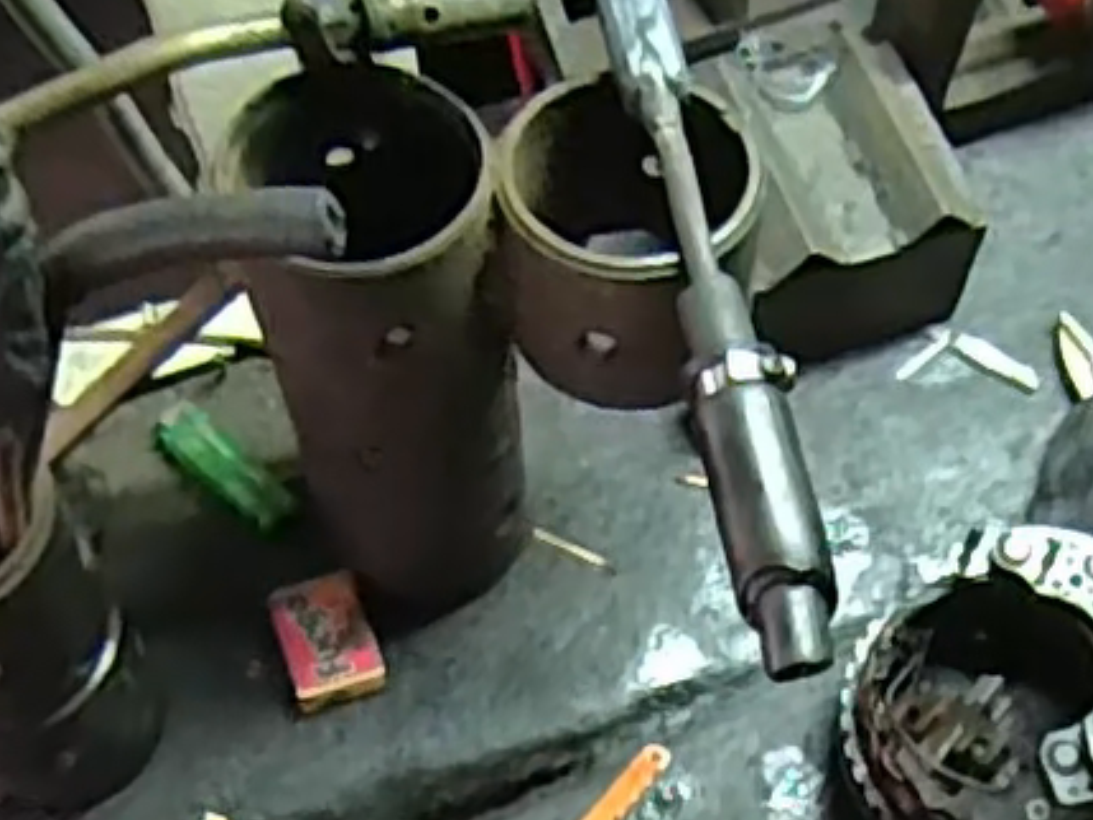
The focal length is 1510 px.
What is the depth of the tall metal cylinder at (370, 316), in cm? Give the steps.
Endpoints: (318, 63), (477, 596)
Physical size ≈ 21.7 cm
Size in pixels = √((477 − 318)² + (596 − 63)²) = 556 px
Distance from the camera = focal length × physical size / size in pixels = 1510 × 21.7 / 556 = 58.9 cm
